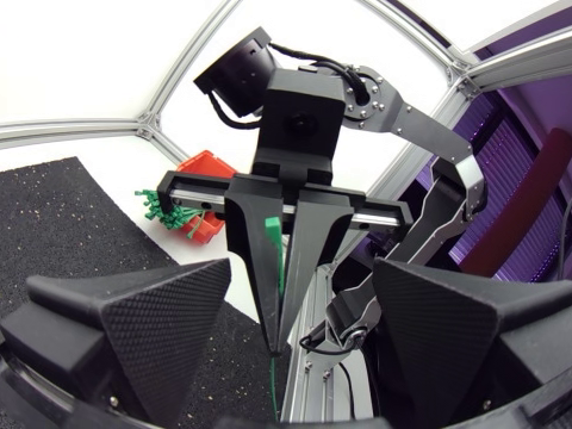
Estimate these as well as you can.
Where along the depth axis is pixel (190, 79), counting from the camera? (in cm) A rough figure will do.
around 74cm
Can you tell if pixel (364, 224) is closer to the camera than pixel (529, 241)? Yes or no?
yes
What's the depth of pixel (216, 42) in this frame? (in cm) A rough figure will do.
around 69cm
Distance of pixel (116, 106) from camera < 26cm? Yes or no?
no
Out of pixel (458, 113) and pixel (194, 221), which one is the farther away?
pixel (458, 113)
